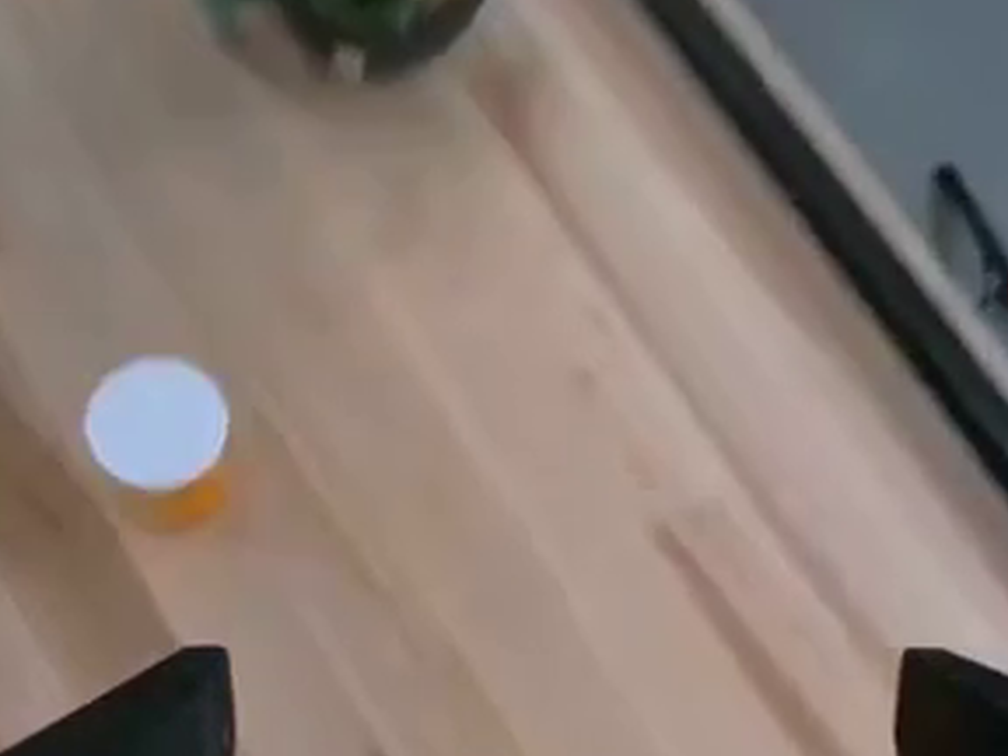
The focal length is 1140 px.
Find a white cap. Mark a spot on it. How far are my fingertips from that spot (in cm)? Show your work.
Where the fingertips would meet: pixel (584, 691), depth ≈ 10.9 cm
White cap: pixel (155, 421), depth ≈ 37.1 cm
Ahead = object depth - fingertip depth = 37.1 - 10.9 = 26.2 cm
Right of the fingertips ≈ -11.4 cm
Down from the fingertips ≈ -4.3 cm
Straight-line distance = √(ahead² + right² + down²) = √(26.2² + (-11.4)² + (-4.3)²) = 28.9 cm
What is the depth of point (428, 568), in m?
0.436
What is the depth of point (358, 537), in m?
0.436
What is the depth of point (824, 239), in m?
0.498
